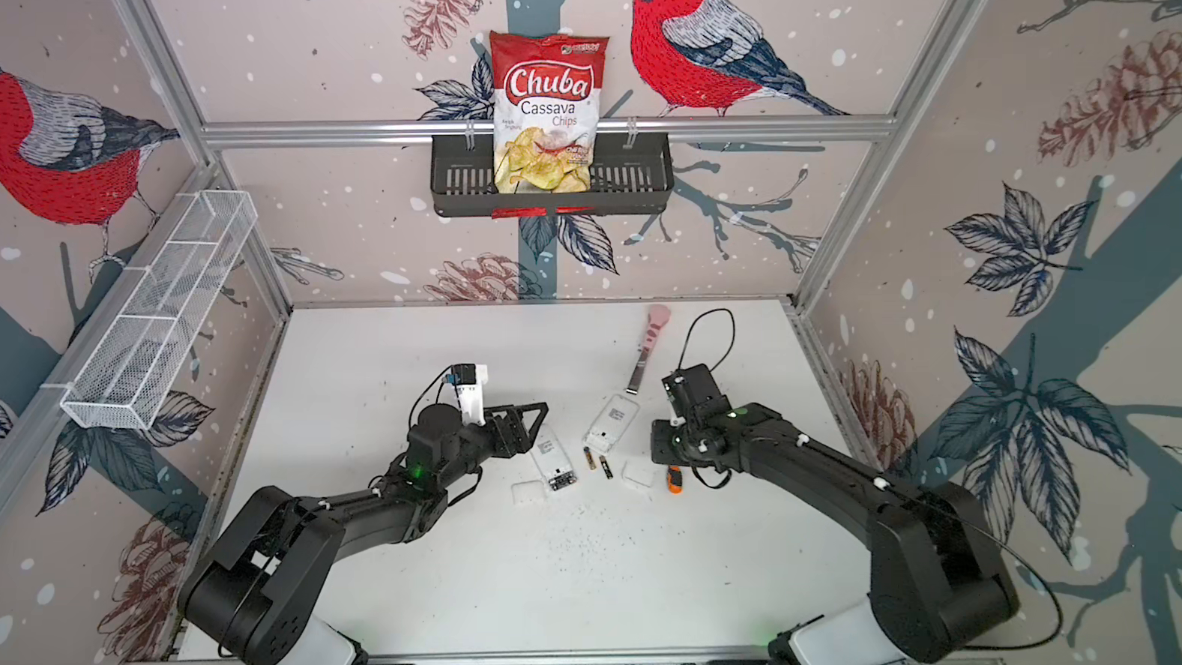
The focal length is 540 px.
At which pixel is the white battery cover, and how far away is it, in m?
(531, 491), 0.939 m
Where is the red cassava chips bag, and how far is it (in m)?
(548, 91), 0.845 m
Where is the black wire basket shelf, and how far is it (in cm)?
(634, 173), 96.5 cm
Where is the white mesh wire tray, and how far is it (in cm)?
(129, 370), 72.1 cm
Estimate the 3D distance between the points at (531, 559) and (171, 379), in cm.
58.3
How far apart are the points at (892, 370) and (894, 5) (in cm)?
59.5
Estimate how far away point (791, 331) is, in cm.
119.8
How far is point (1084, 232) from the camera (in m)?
0.64
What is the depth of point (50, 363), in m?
0.66
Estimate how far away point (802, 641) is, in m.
0.63
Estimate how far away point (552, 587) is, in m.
0.84
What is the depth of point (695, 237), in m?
1.16
